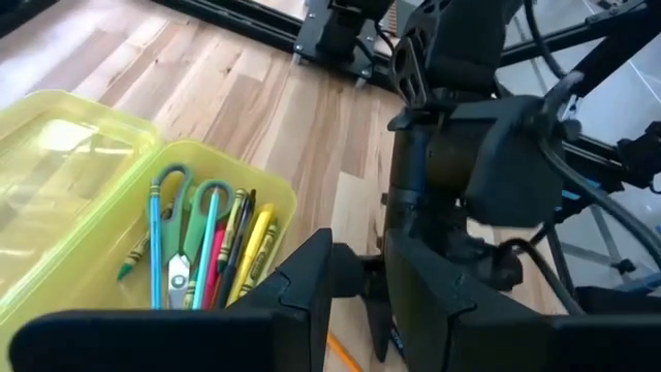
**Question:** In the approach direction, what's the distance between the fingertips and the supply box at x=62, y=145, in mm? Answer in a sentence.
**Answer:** In the gripper's forward direction, the gap from the tips to the supply box at x=62, y=145 measures 215 millimeters.

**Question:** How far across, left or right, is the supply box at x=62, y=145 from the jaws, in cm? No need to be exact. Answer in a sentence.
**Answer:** The lateral move that lines the hand up with the supply box at x=62, y=145 is 27 centimeters to the left.

